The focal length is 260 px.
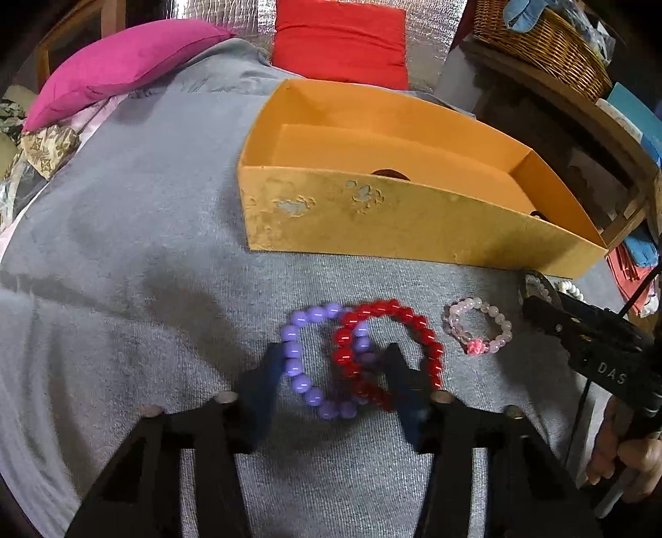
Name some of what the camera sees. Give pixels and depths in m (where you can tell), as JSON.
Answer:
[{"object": "purple bracelet", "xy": [298, 364]}, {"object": "grey cloth", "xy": [136, 232], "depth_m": 0.153}, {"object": "small pale pink bracelet", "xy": [478, 329]}, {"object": "red bracelet", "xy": [418, 331]}]

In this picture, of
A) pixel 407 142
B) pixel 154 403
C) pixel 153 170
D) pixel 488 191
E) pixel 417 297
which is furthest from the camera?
pixel 407 142

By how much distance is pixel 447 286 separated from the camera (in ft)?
0.524

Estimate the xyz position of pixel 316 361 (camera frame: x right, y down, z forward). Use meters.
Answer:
(-0.007, 0.040, 0.126)

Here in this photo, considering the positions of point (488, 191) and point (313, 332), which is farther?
point (488, 191)

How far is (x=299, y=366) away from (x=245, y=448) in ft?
0.186

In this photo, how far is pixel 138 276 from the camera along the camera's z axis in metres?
0.135

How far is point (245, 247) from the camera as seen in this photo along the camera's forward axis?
0.523 ft

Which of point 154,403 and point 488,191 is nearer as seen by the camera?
point 154,403

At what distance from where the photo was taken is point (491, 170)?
28.2cm

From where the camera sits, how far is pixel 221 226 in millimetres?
166

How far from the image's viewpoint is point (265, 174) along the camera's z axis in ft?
0.344

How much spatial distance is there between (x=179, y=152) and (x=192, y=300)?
0.190 meters

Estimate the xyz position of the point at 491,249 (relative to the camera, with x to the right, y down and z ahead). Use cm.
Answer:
(11.5, -2.5, 15.4)

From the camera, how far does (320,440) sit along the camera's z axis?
10.5 cm

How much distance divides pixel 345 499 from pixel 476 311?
14.2 centimetres

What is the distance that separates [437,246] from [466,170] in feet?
0.599

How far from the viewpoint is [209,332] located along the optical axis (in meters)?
0.126
